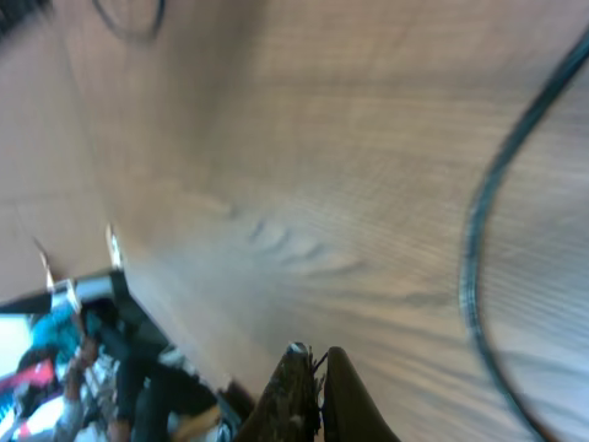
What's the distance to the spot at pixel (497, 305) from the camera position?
14.5 centimeters.

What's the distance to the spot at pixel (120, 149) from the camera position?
50.2 centimeters.

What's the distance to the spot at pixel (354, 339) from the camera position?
22.4 centimeters.

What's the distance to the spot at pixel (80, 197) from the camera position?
63.3 centimeters.

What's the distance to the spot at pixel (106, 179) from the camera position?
60.9 centimeters.

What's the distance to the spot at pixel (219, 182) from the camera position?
30.8 centimeters.

